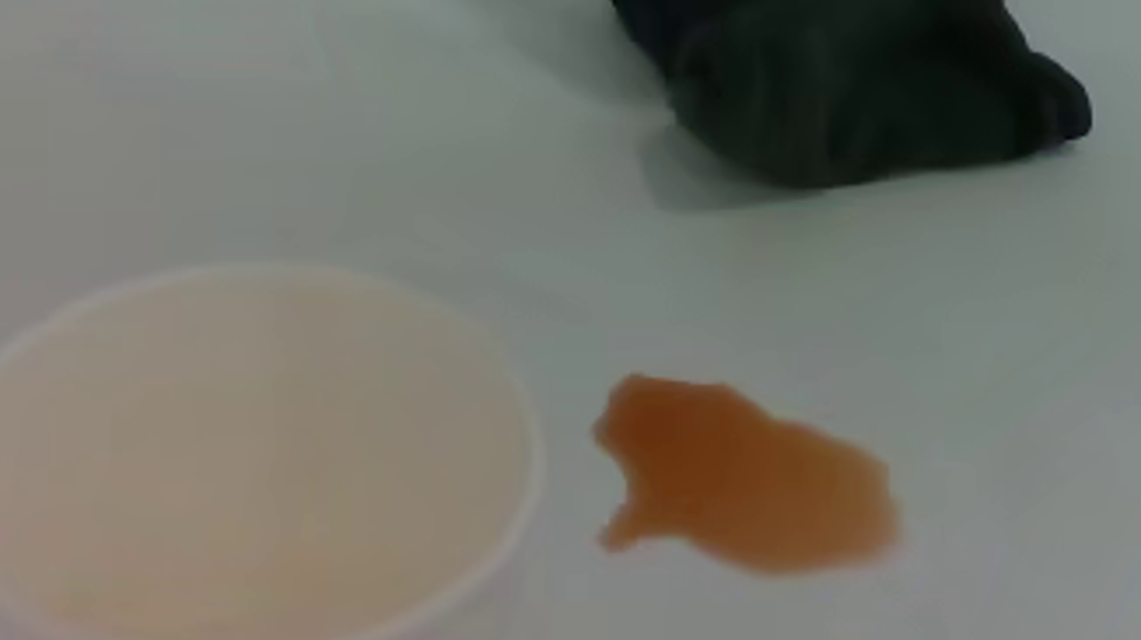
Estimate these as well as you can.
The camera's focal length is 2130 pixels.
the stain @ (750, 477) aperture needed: 5.1 cm
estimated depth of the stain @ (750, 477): 39.0 cm
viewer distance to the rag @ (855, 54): 48.2 cm
